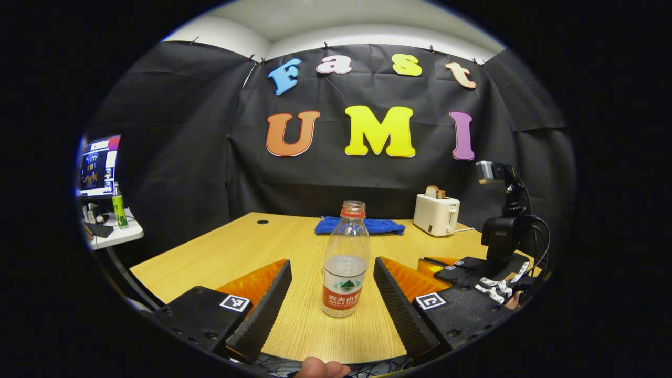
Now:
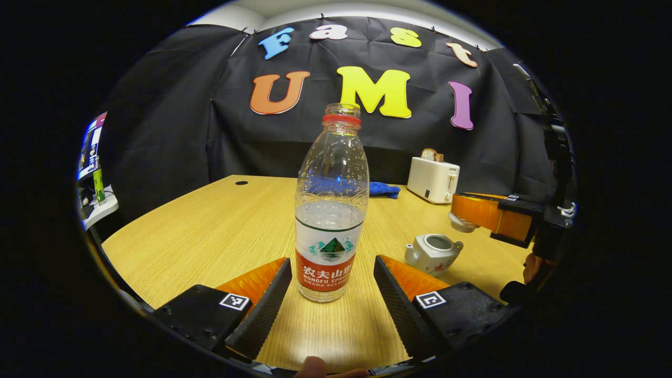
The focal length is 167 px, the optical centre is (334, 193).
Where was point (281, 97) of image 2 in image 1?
[295, 139]
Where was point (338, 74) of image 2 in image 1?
[346, 115]
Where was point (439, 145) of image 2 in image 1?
[441, 180]
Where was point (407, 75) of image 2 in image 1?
[410, 111]
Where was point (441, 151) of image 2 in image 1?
[443, 187]
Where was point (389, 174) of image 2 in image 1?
[397, 209]
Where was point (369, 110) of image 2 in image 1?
[377, 152]
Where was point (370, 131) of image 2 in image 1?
[378, 172]
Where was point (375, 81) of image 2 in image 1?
[380, 120]
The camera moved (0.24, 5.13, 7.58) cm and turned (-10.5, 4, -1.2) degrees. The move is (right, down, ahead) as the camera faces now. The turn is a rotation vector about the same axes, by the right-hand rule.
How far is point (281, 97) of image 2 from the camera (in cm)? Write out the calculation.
In image 1: (295, 139)
Lens distortion: too large to triangulate
Depth by eye ≈ 60.7 cm
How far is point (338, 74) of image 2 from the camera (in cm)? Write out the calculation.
In image 1: (346, 115)
Lens distortion: too large to triangulate
Depth by eye ≈ 56.5 cm
